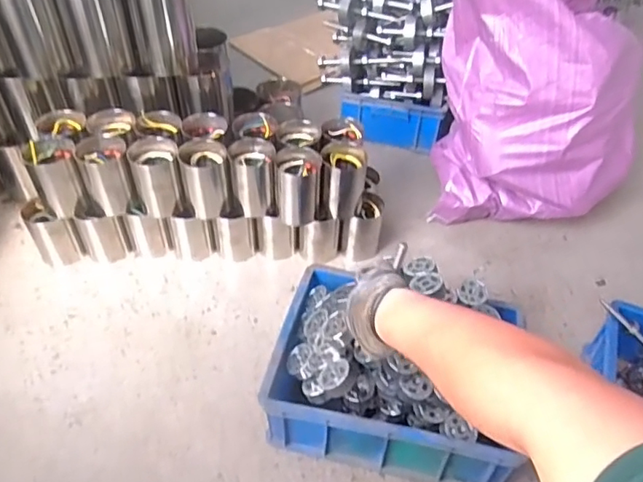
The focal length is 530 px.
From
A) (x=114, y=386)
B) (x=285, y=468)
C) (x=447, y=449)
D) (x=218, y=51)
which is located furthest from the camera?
(x=218, y=51)

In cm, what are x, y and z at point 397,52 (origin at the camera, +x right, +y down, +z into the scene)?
(19.2, -47.7, 133.7)

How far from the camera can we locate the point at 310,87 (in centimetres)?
158.5

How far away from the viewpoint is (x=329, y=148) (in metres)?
1.06

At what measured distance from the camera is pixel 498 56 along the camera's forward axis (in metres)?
1.06

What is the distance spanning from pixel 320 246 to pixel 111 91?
0.54 meters

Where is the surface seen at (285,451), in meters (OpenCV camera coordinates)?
(-0.059, 0.345, 0.871)

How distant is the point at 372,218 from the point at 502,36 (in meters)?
0.44

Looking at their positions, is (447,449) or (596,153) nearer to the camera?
(447,449)

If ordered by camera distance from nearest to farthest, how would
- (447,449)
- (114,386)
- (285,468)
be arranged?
(447,449), (285,468), (114,386)

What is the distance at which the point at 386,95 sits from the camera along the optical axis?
55.66 inches

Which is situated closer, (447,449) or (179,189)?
(447,449)

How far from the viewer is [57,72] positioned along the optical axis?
107.8cm

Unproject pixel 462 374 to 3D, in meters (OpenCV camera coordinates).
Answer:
(0.111, 0.106, 0.416)

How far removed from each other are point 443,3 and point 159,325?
102.4cm

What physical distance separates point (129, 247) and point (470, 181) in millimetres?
767

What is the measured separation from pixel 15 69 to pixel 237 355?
0.71 meters

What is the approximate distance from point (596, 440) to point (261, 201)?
32.87 inches

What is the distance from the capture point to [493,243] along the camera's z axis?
1.22m

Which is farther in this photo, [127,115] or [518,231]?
[518,231]

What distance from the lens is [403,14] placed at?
1.30m

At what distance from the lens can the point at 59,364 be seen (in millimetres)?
965

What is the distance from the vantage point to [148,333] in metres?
1.02
